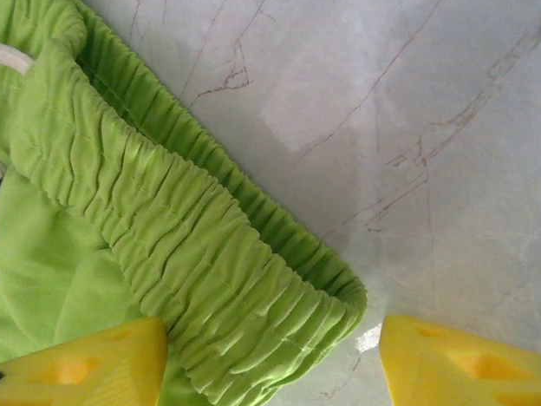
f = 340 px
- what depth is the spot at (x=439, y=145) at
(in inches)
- 3 inches
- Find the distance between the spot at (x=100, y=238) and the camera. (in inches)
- 4 inches
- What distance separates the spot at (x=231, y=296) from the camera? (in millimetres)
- 80 millimetres
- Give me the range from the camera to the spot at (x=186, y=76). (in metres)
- 0.09 metres
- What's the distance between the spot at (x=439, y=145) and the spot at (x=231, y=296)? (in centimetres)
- 6 centimetres
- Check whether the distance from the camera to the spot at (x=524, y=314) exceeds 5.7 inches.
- No
